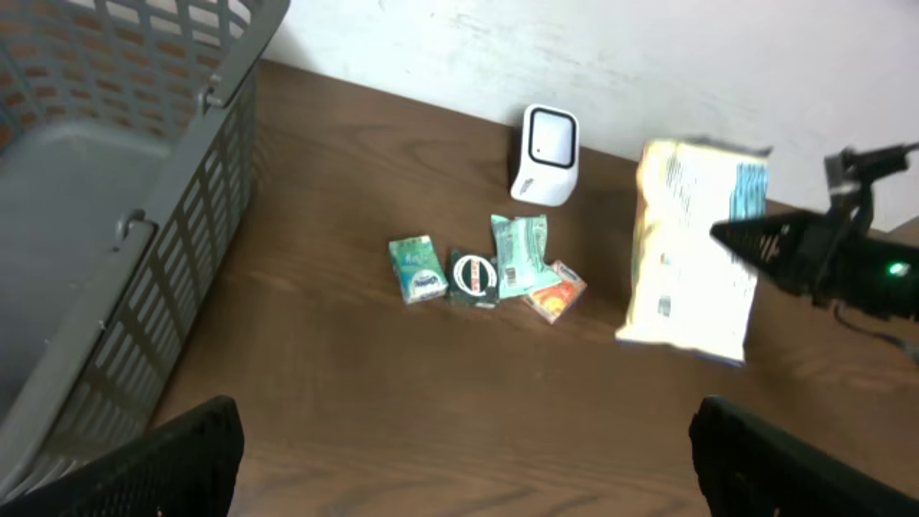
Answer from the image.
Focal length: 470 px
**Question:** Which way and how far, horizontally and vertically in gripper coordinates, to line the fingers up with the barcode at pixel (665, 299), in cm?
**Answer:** right: 19.8, down: 16.2

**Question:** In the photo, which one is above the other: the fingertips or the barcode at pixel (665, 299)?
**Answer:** the barcode at pixel (665, 299)

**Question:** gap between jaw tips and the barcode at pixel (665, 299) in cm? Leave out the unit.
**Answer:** 41.0

